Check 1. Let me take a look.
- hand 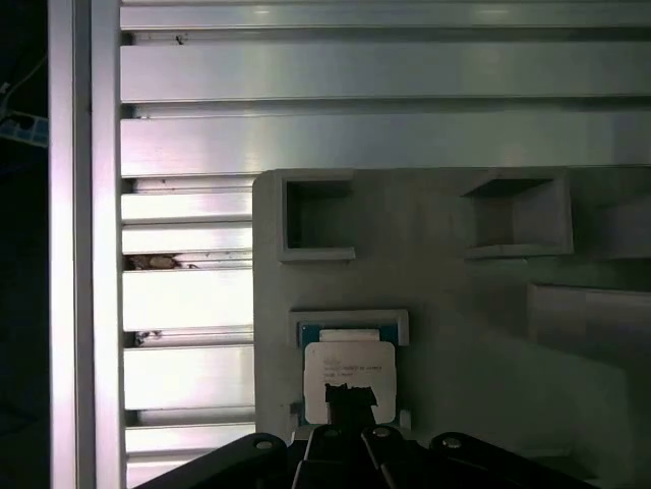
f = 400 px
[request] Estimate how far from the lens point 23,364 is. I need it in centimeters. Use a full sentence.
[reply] The distance between the lens and point 23,364 is 98.7 cm.
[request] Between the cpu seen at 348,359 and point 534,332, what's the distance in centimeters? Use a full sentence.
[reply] distance from the cpu seen at 348,359 to point 534,332 is roughly 9.9 cm
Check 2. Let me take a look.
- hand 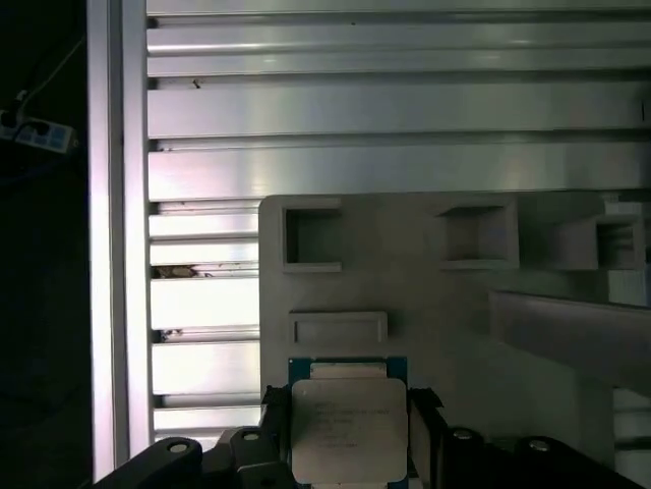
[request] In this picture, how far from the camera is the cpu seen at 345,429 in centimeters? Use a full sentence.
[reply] In camera coordinates, the cpu seen at 345,429 has a depth of 14.0 cm.
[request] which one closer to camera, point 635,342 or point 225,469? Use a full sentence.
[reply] In this photo, of point 635,342 and point 225,469, the one closer to the camera is point 225,469.
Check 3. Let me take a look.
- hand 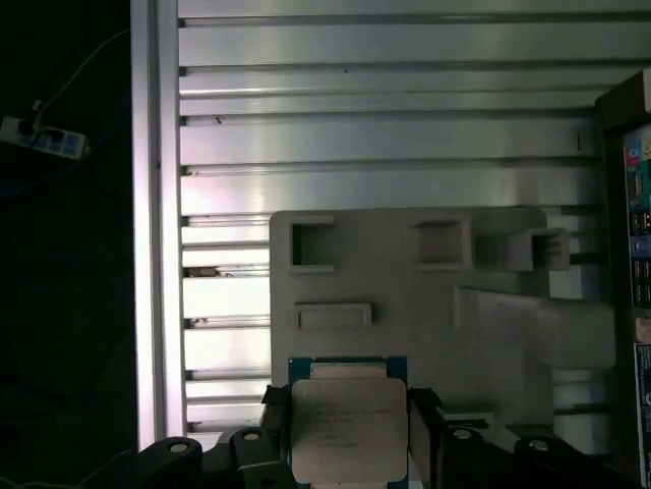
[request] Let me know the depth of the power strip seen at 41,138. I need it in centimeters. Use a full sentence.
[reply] Seen from the camera, the power strip seen at 41,138 lies at a depth of 109.8 cm.
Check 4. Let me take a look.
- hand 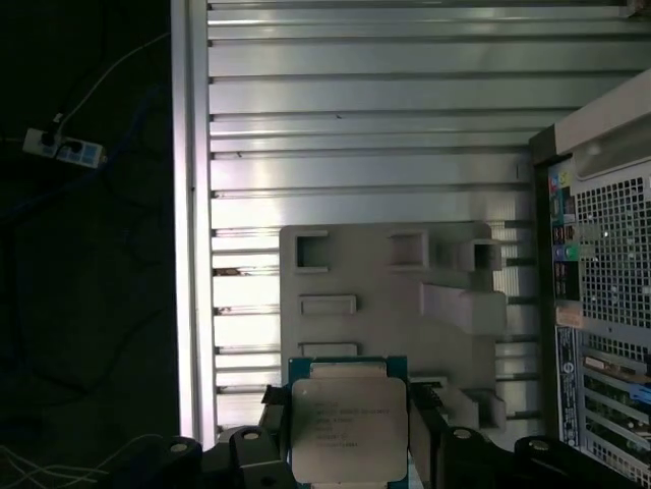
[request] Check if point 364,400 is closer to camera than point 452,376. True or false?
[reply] True.
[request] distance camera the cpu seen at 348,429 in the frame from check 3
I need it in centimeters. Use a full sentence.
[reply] In camera coordinates, the cpu seen at 348,429 in the frame from check 3 has a depth of 14.1 cm.
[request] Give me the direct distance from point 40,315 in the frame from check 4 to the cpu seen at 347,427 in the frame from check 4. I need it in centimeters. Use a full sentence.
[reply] Measured in 3D, the distance from point 40,315 in the frame from check 4 to the cpu seen at 347,427 in the frame from check 4 is 136.8 cm.
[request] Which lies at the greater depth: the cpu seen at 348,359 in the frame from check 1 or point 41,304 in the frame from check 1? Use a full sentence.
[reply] Of the cpu seen at 348,359 in the frame from check 1 and point 41,304 in the frame from check 1, the one sitting further away is point 41,304 in the frame from check 1.
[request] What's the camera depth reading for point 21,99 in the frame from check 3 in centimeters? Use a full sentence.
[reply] The camera depth at point 21,99 in the frame from check 3 is 112.5 cm.
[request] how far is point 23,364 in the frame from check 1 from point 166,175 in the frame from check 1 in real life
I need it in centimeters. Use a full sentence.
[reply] The direct distance between point 166,175 in the frame from check 1 and point 23,364 in the frame from check 1 works out to 107.3 cm.
